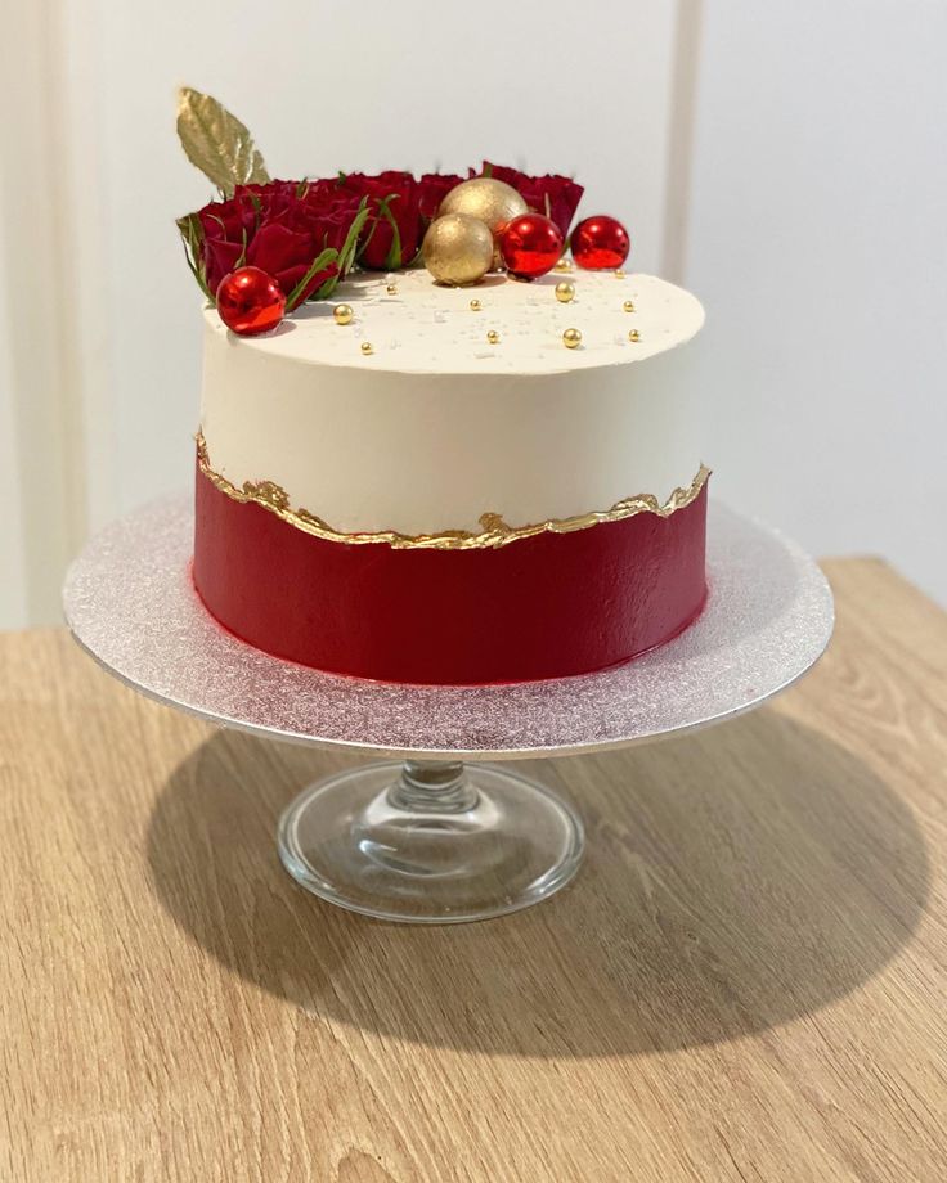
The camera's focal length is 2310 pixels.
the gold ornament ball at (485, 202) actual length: 35 mm.
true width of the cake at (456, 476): 190 mm.
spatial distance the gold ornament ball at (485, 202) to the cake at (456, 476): 168 mm.
